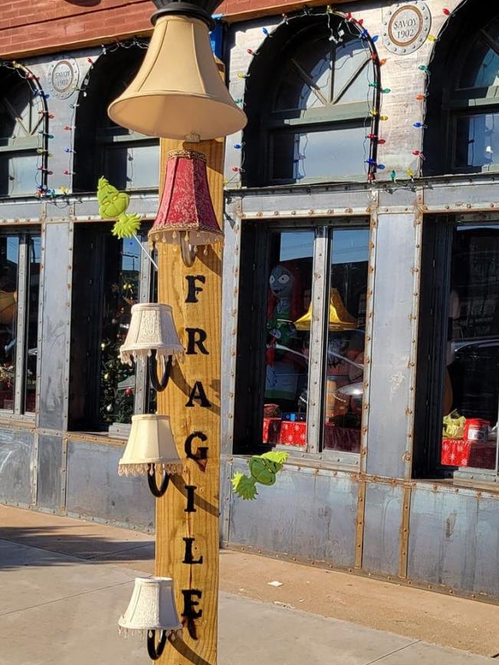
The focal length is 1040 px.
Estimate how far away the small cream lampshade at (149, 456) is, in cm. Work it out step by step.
Edge pixels: (156, 413), (156, 498)
Real size ≈ 19.6 cm
Apparent size = 498 − 413 = 85 px
Depth = focal length × real size ÷ apparent size = 1040 × 19.6 ÷ 85 = 239.8 cm
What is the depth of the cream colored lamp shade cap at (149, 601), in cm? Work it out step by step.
Edge pixels: (118, 621), (180, 621)
Real size ≈ 14.4 cm
Apparent size = 180 − 118 = 62 px
Depth = focal length × real size ÷ apparent size = 1040 × 14.4 ÷ 62 = 241.5 cm
